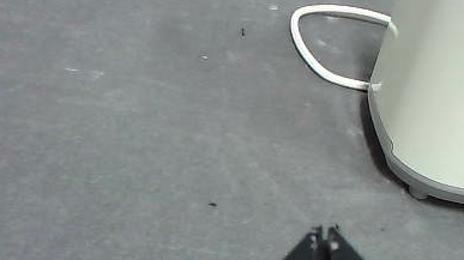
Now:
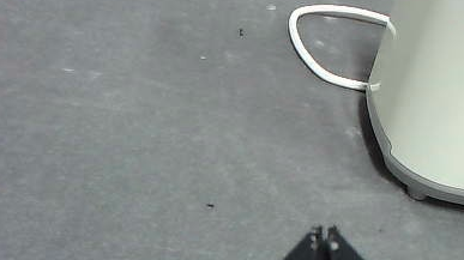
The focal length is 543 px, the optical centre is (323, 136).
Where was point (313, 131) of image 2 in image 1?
[315, 130]
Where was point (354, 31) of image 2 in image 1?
[355, 31]
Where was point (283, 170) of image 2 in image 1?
[285, 170]
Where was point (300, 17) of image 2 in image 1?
[301, 17]
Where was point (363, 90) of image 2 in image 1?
[365, 90]
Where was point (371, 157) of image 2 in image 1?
[372, 157]
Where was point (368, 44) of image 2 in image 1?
[370, 44]
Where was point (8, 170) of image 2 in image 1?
[11, 169]
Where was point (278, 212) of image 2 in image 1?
[280, 211]
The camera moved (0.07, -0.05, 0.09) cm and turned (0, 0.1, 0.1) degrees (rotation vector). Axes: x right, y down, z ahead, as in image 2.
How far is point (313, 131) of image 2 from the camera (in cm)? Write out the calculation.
In image 1: (315, 130)
Lens distortion: small
With the camera's turn undone = (315, 130) rotated by (0, -0.1, -0.1) degrees = (314, 130)
Parallax in x = 314 - 313 = 1 px, too small to triangulate
Estimated depth ≈ 40.3 cm
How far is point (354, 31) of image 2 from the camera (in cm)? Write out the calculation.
In image 1: (355, 31)
Lens distortion: small
With the camera's turn undone = (355, 31) rotated by (0, -0.1, -0.1) degrees = (354, 31)
Parallax in x = 354 - 354 = 0 px, too small to triangulate
Estimated depth ≈ 58.2 cm
